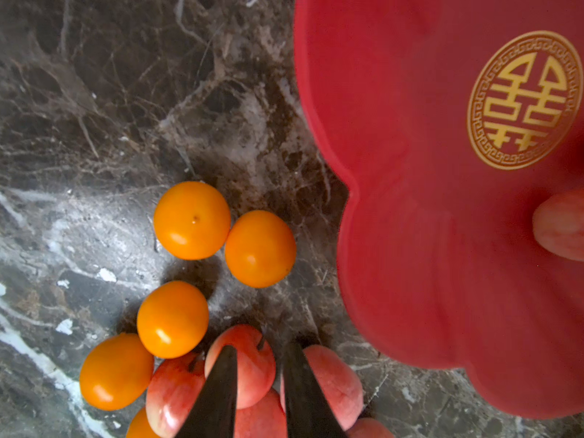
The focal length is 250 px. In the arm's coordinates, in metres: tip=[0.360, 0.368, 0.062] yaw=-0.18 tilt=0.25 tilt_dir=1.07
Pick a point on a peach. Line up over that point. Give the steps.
Peach: at (242, 336)
Where the gripper would land: (254, 293)
Error right in the image: about -0.008 m
Error up in the image: about -0.015 m
Image right, in the arm's axes = (cos(yaw), sin(yaw)) = (cos(-0.18), sin(-0.18)) = (0.984, -0.179)
Image up, in the arm's axes = (-sin(yaw), cos(yaw)) = (0.179, 0.984)
Move = error right * image right + error up * image up = -0.008 * (0.984, -0.179) + (-0.015) * (0.179, 0.984) = (-0.011, -0.013) m
New position = tip + move = (0.360, 0.368) + (-0.011, -0.013) = (0.349, 0.355) m
Length of the move = sqrt((-0.011)^2 + (-0.013)^2) = 0.017 m
Lined up before the move (within 0.02 m)? 0.017 < 0.02, so yes
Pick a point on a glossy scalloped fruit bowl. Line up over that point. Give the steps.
Glossy scalloped fruit bowl: at (458, 295)
Where the gripper would land: (254, 293)
Error right in the image: about 0.095 m
Error up in the image: about 0.012 m
Image right, in the arm's axes = (cos(yaw), sin(yaw)) = (cos(-0.18), sin(-0.18)) = (0.984, -0.179)
Image up, in the arm's axes = (-sin(yaw), cos(yaw)) = (0.179, 0.984)
Move = error right * image right + error up * image up = 0.095 * (0.984, -0.179) + 0.012 * (0.179, 0.984) = (0.096, -0.005) m
New position = tip + move = (0.360, 0.368) + (0.096, -0.005) = (0.456, 0.363) m
Length of the move = sqrt(0.096^2 + (-0.005)^2) = 0.096 m
Lined up before the move (within 0.02 m)? 0.096 >= 0.02, so no
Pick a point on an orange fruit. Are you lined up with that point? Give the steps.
Orange fruit: at (191, 215)
Where the gripper would land: (254, 293)
Error right in the image: about -0.027 m
Error up in the image: about 0.050 m
Image right, in the arm's axes = (cos(yaw), sin(yaw)) = (cos(-0.18), sin(-0.18)) = (0.984, -0.179)
Image up, in the arm's axes = (-sin(yaw), cos(yaw)) = (0.179, 0.984)
Move = error right * image right + error up * image up = -0.027 * (0.984, -0.179) + 0.050 * (0.179, 0.984) = (-0.018, 0.054) m
New position = tip + move = (0.360, 0.368) + (-0.018, 0.054) = (0.342, 0.422) m
Length of the move = sqrt((-0.018)^2 + 0.054^2) = 0.057 m
Lined up (within 0.02 m)? 0.057 >= 0.02, so no
